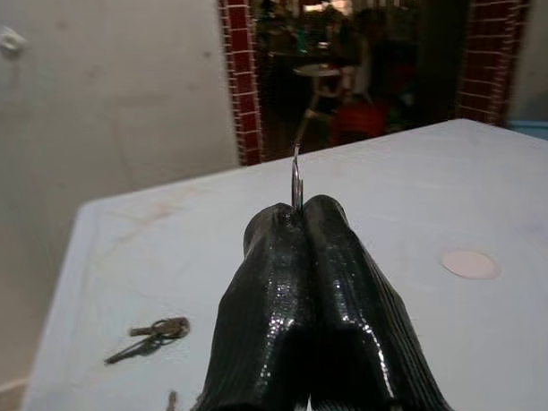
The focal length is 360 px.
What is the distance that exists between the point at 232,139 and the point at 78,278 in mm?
692

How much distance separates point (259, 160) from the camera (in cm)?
102.9

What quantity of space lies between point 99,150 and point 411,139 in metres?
0.763

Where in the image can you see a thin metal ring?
(296,177)

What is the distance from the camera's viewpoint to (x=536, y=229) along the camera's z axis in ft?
1.313

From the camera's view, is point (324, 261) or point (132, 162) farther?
point (132, 162)

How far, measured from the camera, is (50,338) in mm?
319

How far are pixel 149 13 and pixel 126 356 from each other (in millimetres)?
852

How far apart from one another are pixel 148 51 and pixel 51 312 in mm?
739

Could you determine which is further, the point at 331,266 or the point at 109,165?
the point at 109,165

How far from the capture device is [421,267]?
1.174 feet

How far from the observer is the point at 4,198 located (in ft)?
2.963

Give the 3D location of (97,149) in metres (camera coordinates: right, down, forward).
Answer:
(-0.453, -0.144, 0.931)

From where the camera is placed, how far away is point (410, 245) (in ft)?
1.288

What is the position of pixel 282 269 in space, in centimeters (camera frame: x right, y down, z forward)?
(0.2, 1.1, 6.5)

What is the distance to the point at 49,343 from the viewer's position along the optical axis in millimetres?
314

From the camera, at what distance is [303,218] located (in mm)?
89

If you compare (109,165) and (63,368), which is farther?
(109,165)
